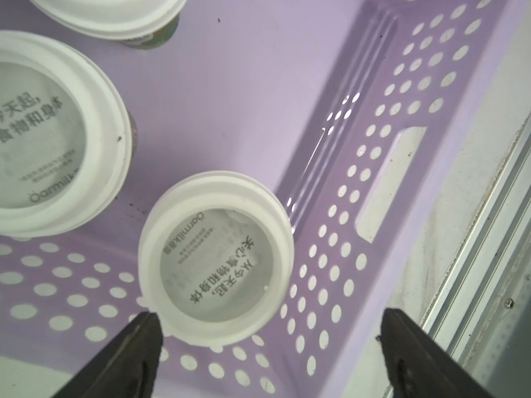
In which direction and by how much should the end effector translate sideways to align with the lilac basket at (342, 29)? Estimate: 2.3 in right.
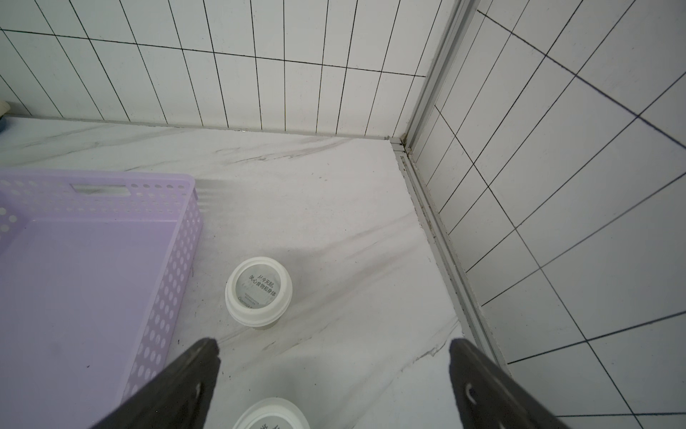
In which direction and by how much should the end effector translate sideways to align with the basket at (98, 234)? Estimate: 13.5 in left.
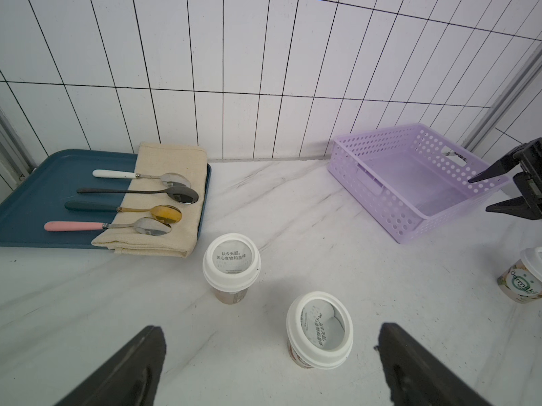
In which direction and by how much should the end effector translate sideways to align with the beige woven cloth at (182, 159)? Estimate: 6.5 in left.
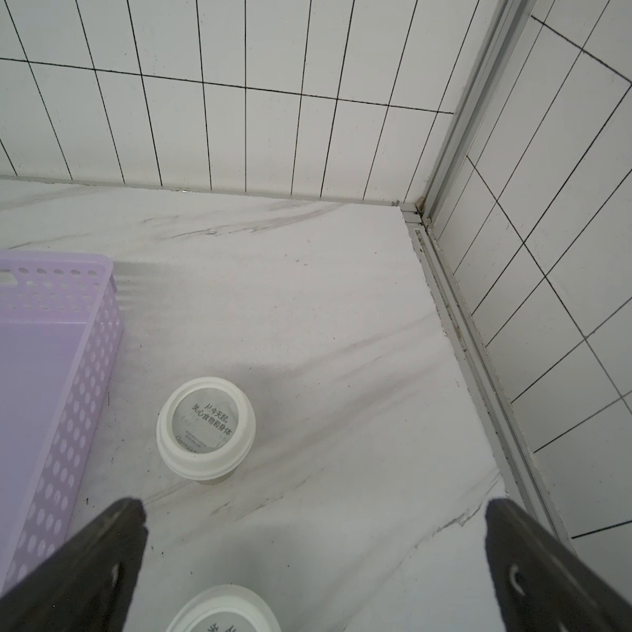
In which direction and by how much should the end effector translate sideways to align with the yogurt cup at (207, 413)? Estimate: 3.4 in left.
